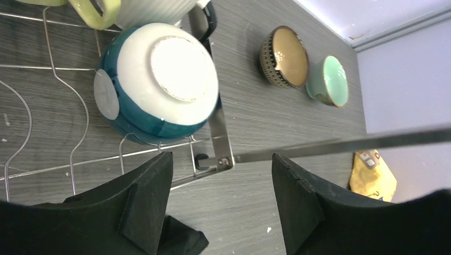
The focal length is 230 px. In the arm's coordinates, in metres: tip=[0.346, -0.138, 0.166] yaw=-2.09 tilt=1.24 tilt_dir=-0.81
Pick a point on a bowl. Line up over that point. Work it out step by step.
Bowl: at (282, 63)
Spot straight below the gripper: (137, 170)
Error right in the image ≈ 0.203 m
Error up in the image ≈ 0.186 m
Image right, in the arm's axes = (cos(yaw), sin(yaw)) = (cos(-2.09), sin(-2.09)) = (-0.496, -0.868)
Image up, in the arm's axes = (-sin(yaw), cos(yaw)) = (0.868, -0.496)
Move = error right * image right + error up * image up = 0.203 * (-0.496, -0.868) + 0.186 * (0.868, -0.496) = (0.061, -0.268) m
New position = tip + move = (0.346, -0.138) + (0.061, -0.268) = (0.407, -0.406) m
Distance to move = sqrt(0.061^2 + (-0.268)^2) = 0.275 m
Lined up before the move (within 0.02 m)? 0.275 >= 0.02, so no
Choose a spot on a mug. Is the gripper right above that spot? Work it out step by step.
Mug: at (326, 87)
Spot straight below the gripper: (137, 170)
Error right in the image ≈ 0.343 m
Error up in the image ≈ 0.182 m
Image right, in the arm's axes = (cos(yaw), sin(yaw)) = (cos(-2.09), sin(-2.09)) = (-0.496, -0.868)
Image up, in the arm's axes = (-sin(yaw), cos(yaw)) = (0.868, -0.496)
Move = error right * image right + error up * image up = 0.343 * (-0.496, -0.868) + 0.182 * (0.868, -0.496) = (-0.012, -0.388) m
New position = tip + move = (0.346, -0.138) + (-0.012, -0.388) = (0.334, -0.526) m
Distance to move = sqrt((-0.012)^2 + (-0.388)^2) = 0.388 m
Lined up (within 0.02 m)? 0.388 >= 0.02, so no
